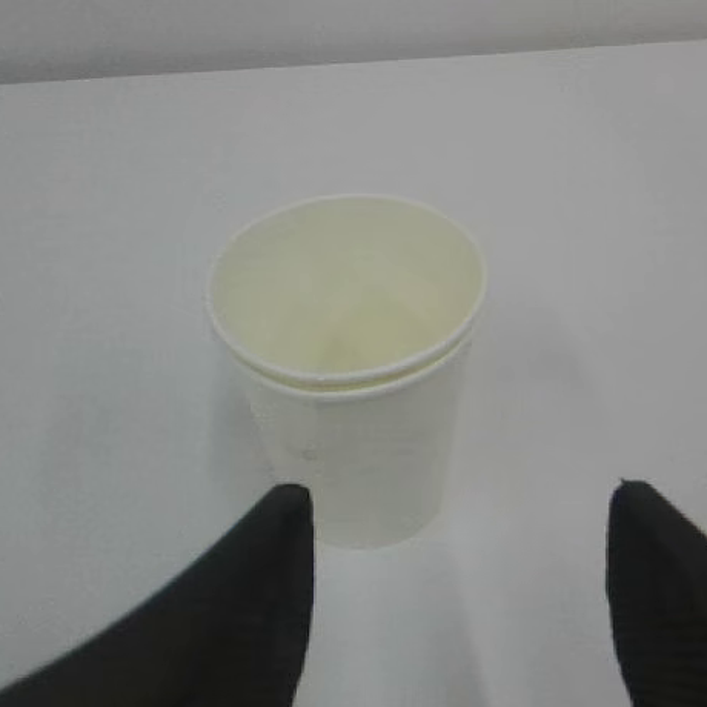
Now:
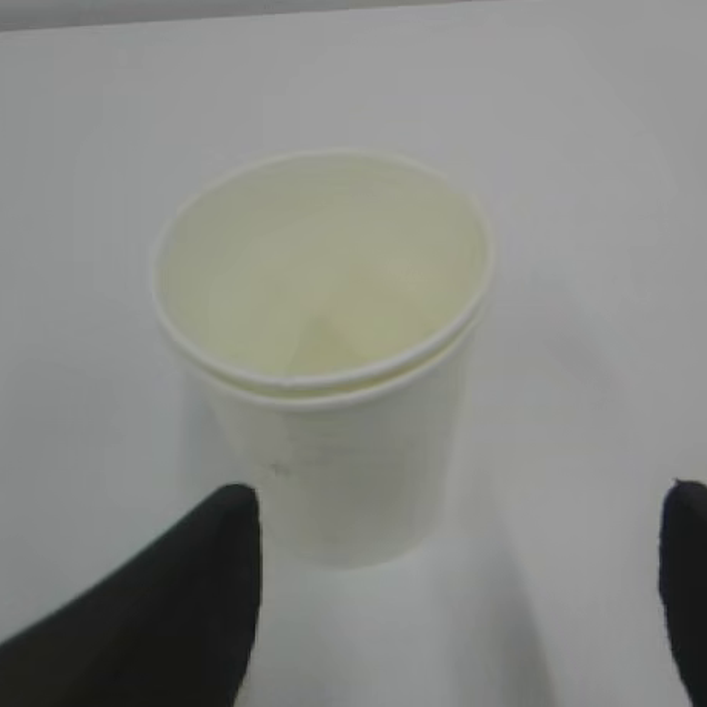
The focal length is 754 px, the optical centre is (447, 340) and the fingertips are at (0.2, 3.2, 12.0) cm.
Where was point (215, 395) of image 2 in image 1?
[254, 389]
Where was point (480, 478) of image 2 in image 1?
[476, 472]
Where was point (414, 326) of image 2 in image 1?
[418, 338]
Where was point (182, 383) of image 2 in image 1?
[212, 378]
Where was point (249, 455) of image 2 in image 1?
[282, 441]
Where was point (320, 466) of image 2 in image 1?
[344, 452]
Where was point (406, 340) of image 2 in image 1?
[412, 351]
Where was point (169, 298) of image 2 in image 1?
[220, 309]
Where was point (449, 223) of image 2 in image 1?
[449, 251]
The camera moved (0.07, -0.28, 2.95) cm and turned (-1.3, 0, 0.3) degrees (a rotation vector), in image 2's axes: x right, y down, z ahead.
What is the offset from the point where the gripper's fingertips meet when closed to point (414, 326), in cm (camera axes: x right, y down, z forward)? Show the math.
Same point in image 1: (418, 338)
Lens distortion: small
With the camera's turn undone = (418, 338) rotated by (1.3, 0, -0.3) degrees = (418, 321)
Parallax in y = 321 - 326 = -5 px, too small to triangulate
Estimated depth ≈ 20.2 cm
Right of the camera = (x - centre x) * depth / focal length = (414 - 447) * 20.2 / 754 = -0.9 cm
Down from the camera = (y - centre y) * depth / focal length = (326 - 340) * 20.2 / 754 = -0.4 cm
Offset = (right, down, depth) - fingertips = (-0.9, -0.4, 20.2) - (0.2, 3.2, 12.0) = (-1.1, -3.6, 8.2) cm
Between the fingers? no
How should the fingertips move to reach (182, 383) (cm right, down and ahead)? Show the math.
Same point in image 1: (212, 378)
Lens distortion: small
With the camera's turn undone = (212, 378) rotated by (1.3, 0, -0.3) degrees = (212, 362)
Parallax in x = 212 - 182 = 30 px
Pixels from centre = 212 - 447 = -235 px
Depth = (focal length * move right - pixels from centre * move ahead) / parallax = (754 * 0.07 - (-235) * 2.95) / 30 = (52.78 - (-693.25)) / 30 = 746.03 / 30 = 24.9 cm
Right of the camera = (x - centre x) * depth / focal length = (182 - 447) * 24.9 / 754 = -8.8 cm
Down from the camera = (y - centre y) * depth / focal length = (383 - 340) * 24.9 / 754 = 1.4 cm
Offset = (right, down, depth) - fingertips = (-8.8, 1.4, 24.9) - (0.2, 3.2, 12.0) = (-9.0, -1.8, 12.9) cm
Between the fingers? no
